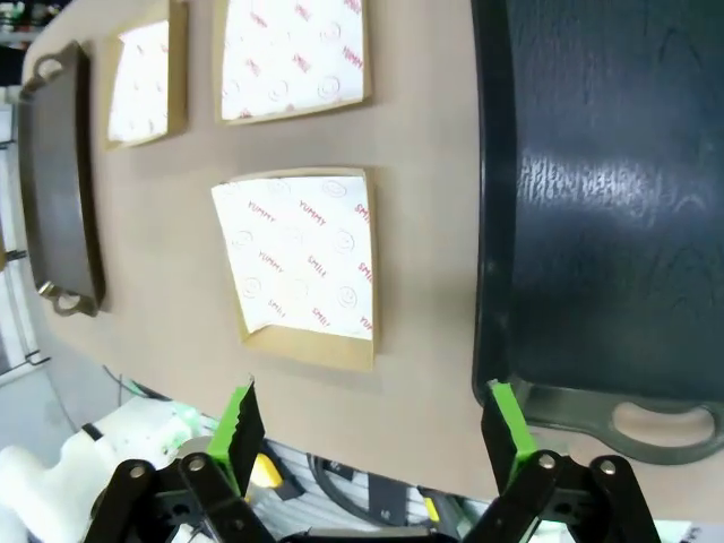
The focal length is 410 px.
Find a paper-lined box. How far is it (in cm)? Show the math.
Pixel: (298, 229)
Edges: (290, 170), (301, 360)
Apparent size = sqrt((301 - 290)^2 + (360 - 170)^2) = 190 px
Physical size ≈ 14.9 cm
Distance from the camera = focal length * physical size / apparent size = 410 * 14.9 / 190 = 32.2 cm
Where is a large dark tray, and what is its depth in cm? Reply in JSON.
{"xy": [602, 283], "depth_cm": 22.7}
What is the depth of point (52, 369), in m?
3.018
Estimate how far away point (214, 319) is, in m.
0.398
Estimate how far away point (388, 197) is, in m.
0.283
